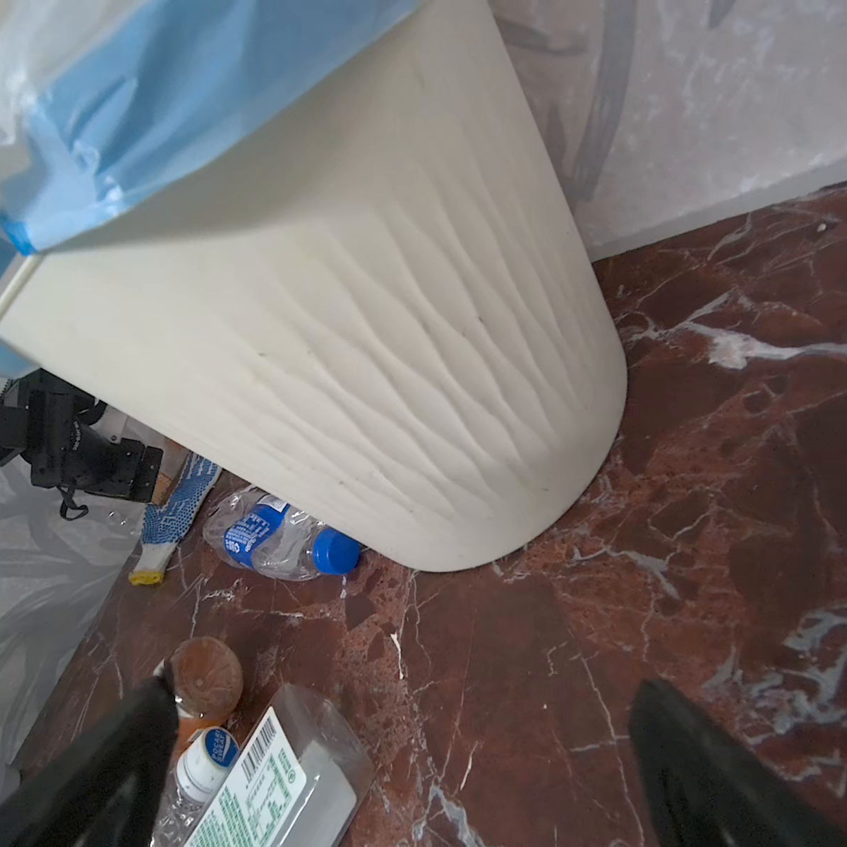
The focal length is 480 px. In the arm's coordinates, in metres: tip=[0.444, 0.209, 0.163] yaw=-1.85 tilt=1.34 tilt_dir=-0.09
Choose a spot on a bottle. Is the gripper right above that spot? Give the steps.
Bottle: pixel (261, 533)
Spot straight below the gripper: (642, 818)
Gap right in the image ≈ -0.212 m
Gap up in the image ≈ 0.184 m
Image right, in the arm's axes = (cos(yaw), sin(yaw)) = (cos(-1.85), sin(-1.85)) = (-0.276, -0.961)
Image up, in the arm's axes = (-sin(yaw), cos(yaw)) = (0.961, -0.276)
Move = gap right · image right + gap up · image up = -0.212 · (-0.276, -0.961) + 0.184 · (0.961, -0.276) = (0.235, 0.153) m
Goal = tip + move = (0.444, 0.209) + (0.235, 0.153) = (0.679, 0.362) m
Length of the move = √(0.235² + 0.153²) = 0.280 m
Lined up (within 0.02 m)? 0.280 ≥ 0.02, so no
